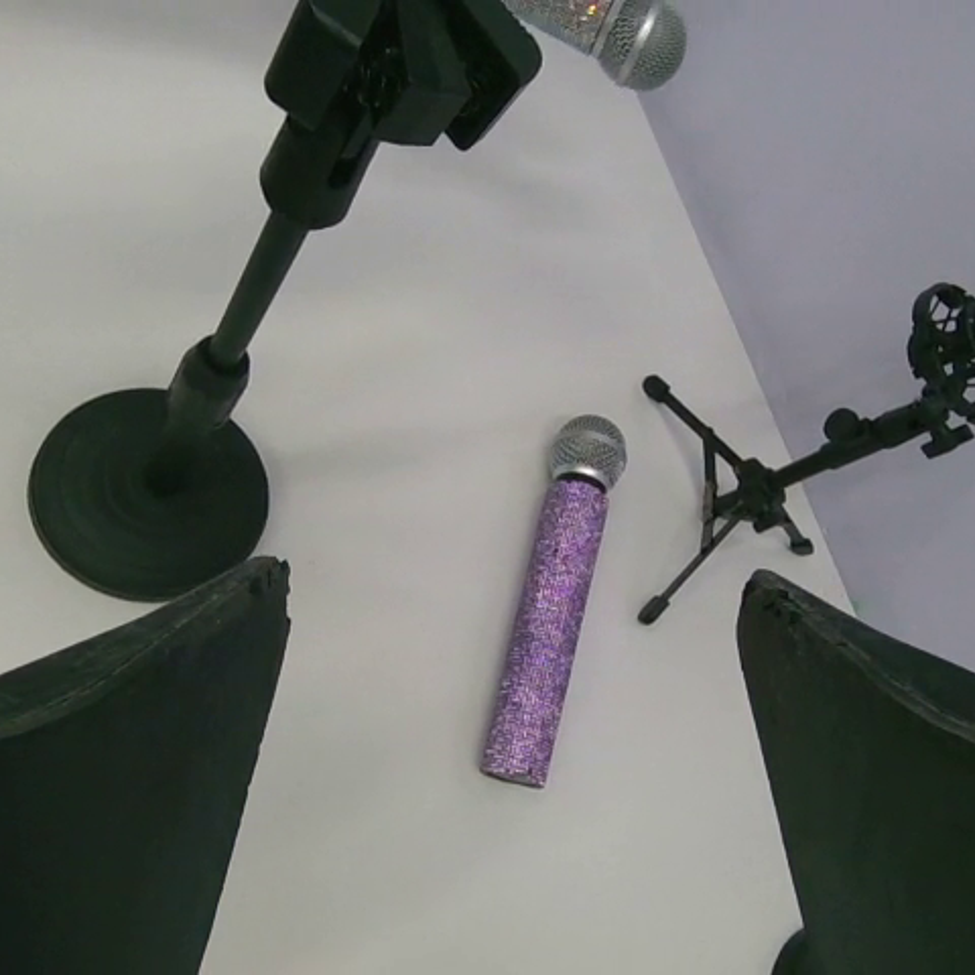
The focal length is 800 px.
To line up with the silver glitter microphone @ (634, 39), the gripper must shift right.
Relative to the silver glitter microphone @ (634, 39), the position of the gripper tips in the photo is lower.
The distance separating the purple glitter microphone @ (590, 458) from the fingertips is 0.36 m.
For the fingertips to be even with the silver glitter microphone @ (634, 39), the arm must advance 0.38 m.
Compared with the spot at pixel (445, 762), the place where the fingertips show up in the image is higher.
